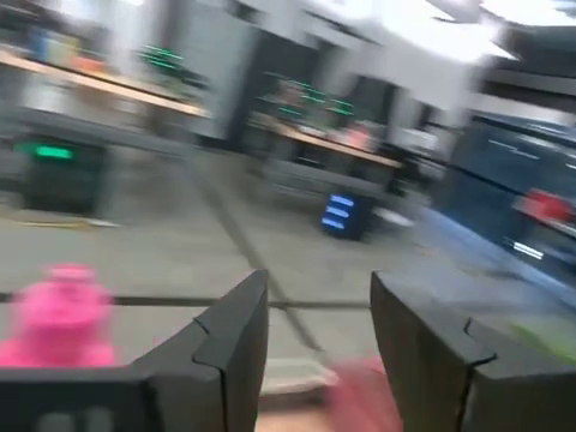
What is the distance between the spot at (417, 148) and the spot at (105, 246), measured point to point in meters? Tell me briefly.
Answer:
Around 3.54 m, point to point.
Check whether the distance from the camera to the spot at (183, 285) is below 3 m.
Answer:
Yes
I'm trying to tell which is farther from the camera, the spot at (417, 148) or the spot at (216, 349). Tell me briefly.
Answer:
The spot at (417, 148) lies farther out.
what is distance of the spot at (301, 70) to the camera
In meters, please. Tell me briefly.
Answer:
I'd estimate 5.10 m.
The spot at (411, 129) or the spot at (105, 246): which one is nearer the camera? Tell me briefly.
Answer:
That would be the spot at (105, 246).
